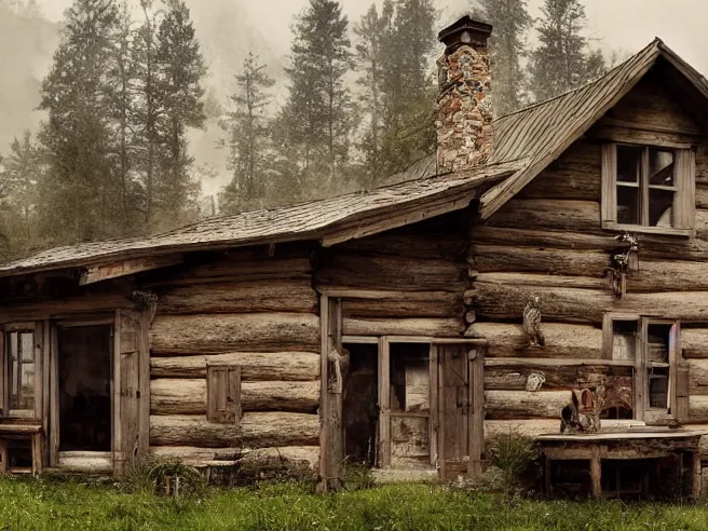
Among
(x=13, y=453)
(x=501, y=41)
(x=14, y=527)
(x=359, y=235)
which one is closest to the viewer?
(x=14, y=527)

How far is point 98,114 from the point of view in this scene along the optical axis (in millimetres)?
46268

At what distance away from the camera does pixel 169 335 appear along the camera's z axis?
1358 cm

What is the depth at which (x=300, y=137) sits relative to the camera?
49341 millimetres

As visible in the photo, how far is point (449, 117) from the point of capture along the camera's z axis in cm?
1614

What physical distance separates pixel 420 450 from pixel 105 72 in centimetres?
3827

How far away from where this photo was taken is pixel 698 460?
1339 centimetres

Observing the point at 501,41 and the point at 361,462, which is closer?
the point at 361,462

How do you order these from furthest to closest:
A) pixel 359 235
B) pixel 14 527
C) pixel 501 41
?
pixel 501 41 > pixel 359 235 > pixel 14 527

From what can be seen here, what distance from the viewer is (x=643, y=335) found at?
14.6m

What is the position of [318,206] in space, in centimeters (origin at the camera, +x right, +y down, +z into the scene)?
(-55, -93, 1544)

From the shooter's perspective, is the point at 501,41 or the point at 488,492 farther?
the point at 501,41

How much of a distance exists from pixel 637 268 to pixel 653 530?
5.05 meters

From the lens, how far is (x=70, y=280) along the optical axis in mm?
14308

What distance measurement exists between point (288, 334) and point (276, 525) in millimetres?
3259

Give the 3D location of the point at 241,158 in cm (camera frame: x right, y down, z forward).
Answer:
(-624, -597, 5458)

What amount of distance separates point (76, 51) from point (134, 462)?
3821cm

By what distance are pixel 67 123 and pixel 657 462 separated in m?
37.3

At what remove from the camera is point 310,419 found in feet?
42.8

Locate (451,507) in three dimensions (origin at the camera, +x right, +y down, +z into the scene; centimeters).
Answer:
(119, 294, 1178)

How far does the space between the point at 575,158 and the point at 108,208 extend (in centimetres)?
3199

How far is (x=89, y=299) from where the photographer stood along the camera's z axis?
46.2 feet
